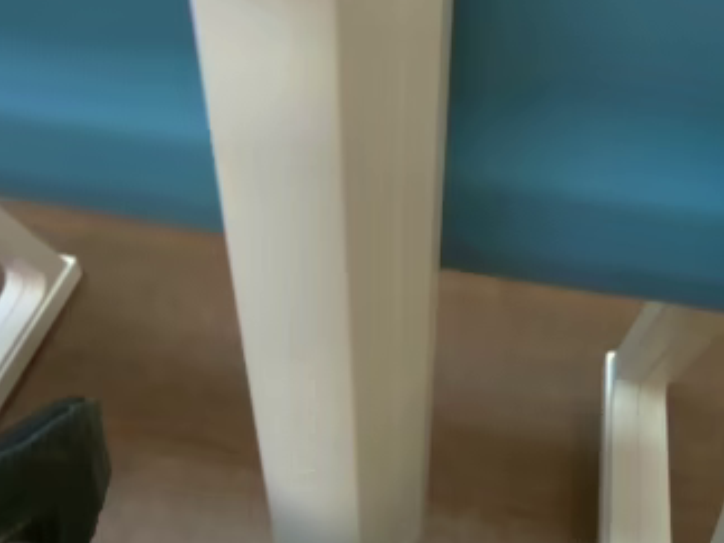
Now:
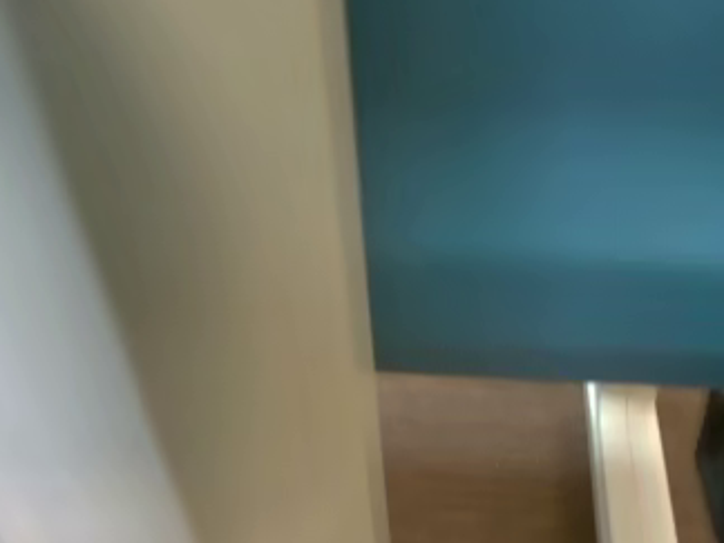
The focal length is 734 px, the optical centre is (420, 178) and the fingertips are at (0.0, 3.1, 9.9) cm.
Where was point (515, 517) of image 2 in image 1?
[530, 479]
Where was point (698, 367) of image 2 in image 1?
[665, 285]
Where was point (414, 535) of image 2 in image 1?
[440, 482]
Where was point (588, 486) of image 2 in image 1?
[597, 456]
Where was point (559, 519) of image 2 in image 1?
[567, 486]
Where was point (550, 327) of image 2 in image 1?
[562, 243]
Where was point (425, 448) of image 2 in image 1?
[458, 409]
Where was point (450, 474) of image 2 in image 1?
[476, 434]
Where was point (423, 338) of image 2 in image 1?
[477, 244]
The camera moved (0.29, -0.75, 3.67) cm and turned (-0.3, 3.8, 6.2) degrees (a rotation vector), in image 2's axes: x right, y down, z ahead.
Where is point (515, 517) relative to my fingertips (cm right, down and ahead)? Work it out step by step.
Same point in image 1: (530, 479)
Lens distortion: small
Without the rotation = (530, 479) rotated by (0.3, -3.8, -6.2) degrees = (512, 461)
Disparity in y = 461 - 517 = -56 px
Pixels from centre = 461 - 178 = 283 px
Depth = (focal length * move down - pixels from centre * move ahead) / disparity = (734 * (-0.75) - 283 * 3.67) / (-56) = (-550.5 - 1038.61) / (-56) = -1589.11 / (-56) = 28.4 cm
Right of the camera = (x - centre x) * depth / focal length = (515 - 420) * 28.4 / 734 = 3.7 cm
Down from the camera = (y - centre y) * depth / focal length = (517 - 178) * 28.4 / 734 = 13.1 cm
From the fingertips = (right, down, depth) - fingertips = (3.7, 13.1, 28.4) - (0.0, 3.1, 9.9) = (3.7, 10.0, 18.5) cm
Would the fingertips close on that exact spot? no
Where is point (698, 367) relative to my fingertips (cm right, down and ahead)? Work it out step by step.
Same point in image 1: (665, 285)
Lens distortion: small
Without the rotation = (665, 285) rotated by (0.3, -3.8, -6.2) degrees = (622, 255)
Disparity in y = 255 - 367 = -112 px
Pixels from centre = 255 - 178 = 77 px
Depth = (focal length * move down - pixels from centre * move ahead) / disparity = (734 * (-0.75) - 77 * 3.67) / (-112) = (-550.5 - 282.59) / (-112) = -833.09 / (-112) = 7.4 cm
Right of the camera = (x - centre x) * depth / focal length = (698 - 420) * 7.4 / 734 = 2.8 cm
Down from the camera = (y - centre y) * depth / focal length = (367 - 178) * 7.4 / 734 = 1.9 cm
From the fingertips = (right, down, depth) - fingertips = (2.8, 1.9, 7.4) - (0.0, 3.1, 9.9) = (2.8, -1.2, -2.5) cm
Would the fingertips close on that exact spot? no
